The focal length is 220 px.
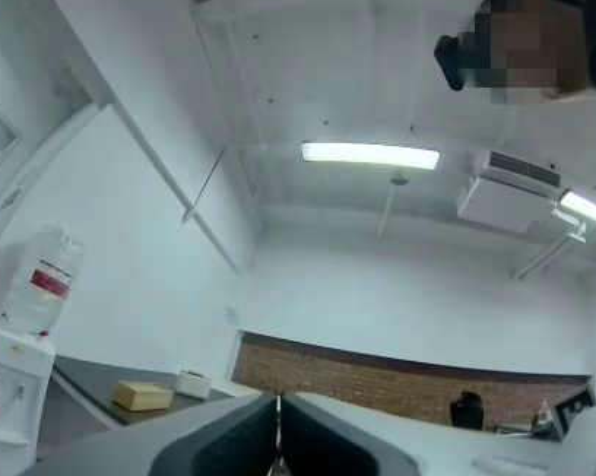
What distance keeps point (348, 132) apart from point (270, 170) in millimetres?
909

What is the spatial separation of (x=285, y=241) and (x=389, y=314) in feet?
5.343

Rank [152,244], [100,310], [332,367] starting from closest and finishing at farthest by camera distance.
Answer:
[100,310] → [152,244] → [332,367]

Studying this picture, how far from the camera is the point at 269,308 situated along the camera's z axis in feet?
8.220

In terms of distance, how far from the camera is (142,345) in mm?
1210

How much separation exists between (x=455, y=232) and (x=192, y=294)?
3.118 meters

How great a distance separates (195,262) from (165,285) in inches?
15.73

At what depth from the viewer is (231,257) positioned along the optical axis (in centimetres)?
239.1

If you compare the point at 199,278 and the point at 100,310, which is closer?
the point at 100,310

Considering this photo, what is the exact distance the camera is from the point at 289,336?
7.516 feet

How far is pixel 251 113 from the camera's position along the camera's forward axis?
77.11 inches

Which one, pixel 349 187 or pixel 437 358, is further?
pixel 349 187

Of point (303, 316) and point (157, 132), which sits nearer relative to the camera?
point (157, 132)

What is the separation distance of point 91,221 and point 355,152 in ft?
6.298

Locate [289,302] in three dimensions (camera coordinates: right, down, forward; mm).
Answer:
(-90, 764, 2524)

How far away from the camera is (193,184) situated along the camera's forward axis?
172.3 cm

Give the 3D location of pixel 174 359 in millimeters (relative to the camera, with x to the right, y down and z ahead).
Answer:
(-1061, 1011, 1517)

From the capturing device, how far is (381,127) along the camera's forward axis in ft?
6.973

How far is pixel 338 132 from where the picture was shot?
7.471 feet

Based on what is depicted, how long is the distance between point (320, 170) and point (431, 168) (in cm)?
119.8

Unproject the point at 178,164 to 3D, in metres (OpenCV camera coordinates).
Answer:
(-0.870, -0.587, 1.540)

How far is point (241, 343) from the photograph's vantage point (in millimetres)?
2414

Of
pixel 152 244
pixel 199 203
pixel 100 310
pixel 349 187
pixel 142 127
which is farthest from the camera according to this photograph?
pixel 349 187
